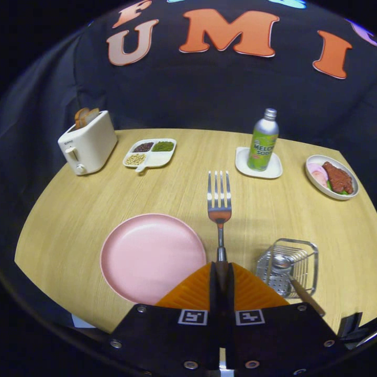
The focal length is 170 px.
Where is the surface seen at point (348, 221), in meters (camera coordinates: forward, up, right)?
(0.288, -0.096, 0.402)

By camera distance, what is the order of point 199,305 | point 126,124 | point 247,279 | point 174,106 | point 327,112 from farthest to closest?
point 126,124
point 174,106
point 327,112
point 247,279
point 199,305

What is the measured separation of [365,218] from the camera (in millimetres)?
278

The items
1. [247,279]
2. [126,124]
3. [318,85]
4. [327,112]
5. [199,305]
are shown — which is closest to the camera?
[199,305]

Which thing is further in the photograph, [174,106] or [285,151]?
[174,106]

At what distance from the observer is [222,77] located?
51.8 centimetres

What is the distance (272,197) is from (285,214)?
2.44 inches

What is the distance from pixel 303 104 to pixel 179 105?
52.3cm

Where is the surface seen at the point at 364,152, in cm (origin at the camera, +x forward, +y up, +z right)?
(43.7, 20.7, 75.8)

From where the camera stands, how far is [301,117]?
0.53 m

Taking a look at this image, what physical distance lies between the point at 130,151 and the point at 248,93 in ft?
1.65

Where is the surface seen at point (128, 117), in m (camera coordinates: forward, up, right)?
(0.834, 0.441, -0.348)

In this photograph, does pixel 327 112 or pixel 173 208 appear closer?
pixel 173 208

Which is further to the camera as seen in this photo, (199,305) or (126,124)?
(126,124)

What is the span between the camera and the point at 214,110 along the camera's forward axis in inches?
25.79

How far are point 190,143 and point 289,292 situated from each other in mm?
585

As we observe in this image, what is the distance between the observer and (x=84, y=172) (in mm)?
507

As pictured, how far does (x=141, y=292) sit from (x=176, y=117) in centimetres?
77.4

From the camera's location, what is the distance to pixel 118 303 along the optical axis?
0.24 metres

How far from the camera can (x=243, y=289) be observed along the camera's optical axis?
3.40 inches

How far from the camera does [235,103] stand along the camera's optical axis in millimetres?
597

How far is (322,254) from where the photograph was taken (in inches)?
9.88

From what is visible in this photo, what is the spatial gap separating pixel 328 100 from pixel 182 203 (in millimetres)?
698
